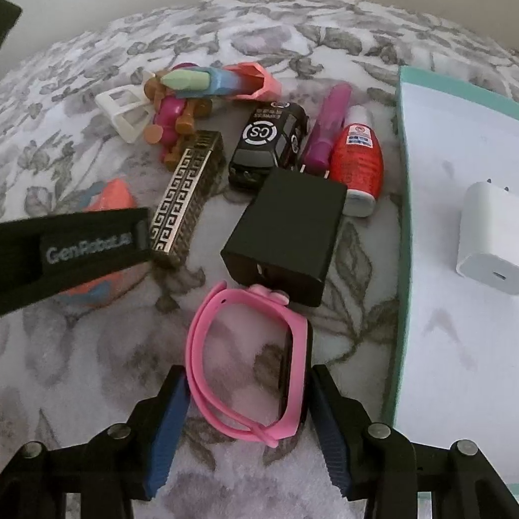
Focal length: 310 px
Operator: If the pink watch and the white charger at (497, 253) are sorted by x with reverse=False, which ends up last, the pink watch or the white charger?
Robot: The white charger.
Operator: To carry the pink watch over to the white charger, should the arm head toward the right side of the frame?
Robot: Yes.
